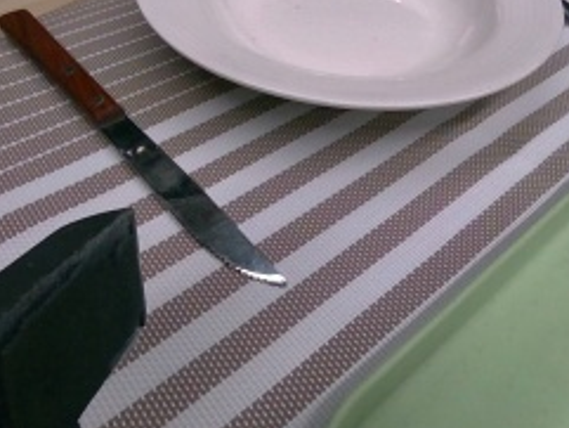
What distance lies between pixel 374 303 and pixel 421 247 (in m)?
0.031

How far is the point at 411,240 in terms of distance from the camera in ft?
0.634

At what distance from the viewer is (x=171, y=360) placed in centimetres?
16.6

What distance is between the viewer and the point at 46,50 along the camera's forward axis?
25.1cm

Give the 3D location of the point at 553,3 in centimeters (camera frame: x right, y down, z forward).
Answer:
(13.4, -10.5, 23.8)

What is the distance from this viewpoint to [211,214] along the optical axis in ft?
0.653

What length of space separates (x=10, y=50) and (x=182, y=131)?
0.348 ft

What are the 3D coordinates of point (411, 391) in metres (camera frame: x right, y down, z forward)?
(0.039, 0.054, 0.155)

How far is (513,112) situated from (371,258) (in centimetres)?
11.6

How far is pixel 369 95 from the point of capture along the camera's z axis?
19.3 cm

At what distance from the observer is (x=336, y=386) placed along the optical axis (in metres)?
0.160

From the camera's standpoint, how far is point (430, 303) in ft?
0.578

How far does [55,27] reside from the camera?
27.9cm

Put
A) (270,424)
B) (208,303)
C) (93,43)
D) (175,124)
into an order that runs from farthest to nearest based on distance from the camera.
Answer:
(93,43) > (175,124) > (208,303) > (270,424)

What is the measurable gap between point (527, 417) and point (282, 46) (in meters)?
0.196

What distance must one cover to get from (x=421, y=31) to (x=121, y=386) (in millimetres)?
220

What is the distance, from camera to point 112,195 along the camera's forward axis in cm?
20.7

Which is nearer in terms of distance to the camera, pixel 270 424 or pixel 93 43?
pixel 270 424

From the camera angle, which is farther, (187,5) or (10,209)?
(187,5)

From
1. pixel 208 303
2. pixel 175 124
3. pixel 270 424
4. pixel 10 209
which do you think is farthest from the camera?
pixel 175 124

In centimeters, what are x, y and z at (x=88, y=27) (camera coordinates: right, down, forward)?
(-10.2, -9.8, 27.7)

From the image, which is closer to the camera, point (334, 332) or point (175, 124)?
point (334, 332)

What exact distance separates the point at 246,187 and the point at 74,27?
0.479ft
